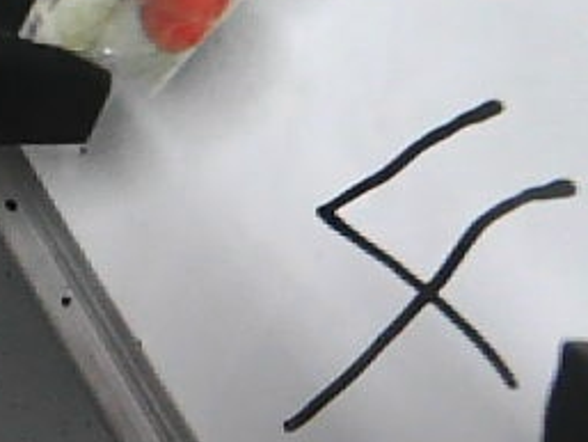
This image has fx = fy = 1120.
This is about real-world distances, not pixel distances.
Tell me the distance between pixel (586, 33) and pixel (573, 35).
approx 0.3 centimeters
Depth to pixel (586, 106), please.
It's roughly 22.8 centimeters from the lens.
Pixel (227, 248) is less than 10 centimeters from camera, true? Write 1 for yes and 0 for no.
0
Does pixel (261, 111) or pixel (586, 33) sit farther from the camera?
It would be pixel (261, 111).
If I'm looking through this camera, how far away is pixel (573, 35)?
It's roughly 22.8 centimeters from the lens.
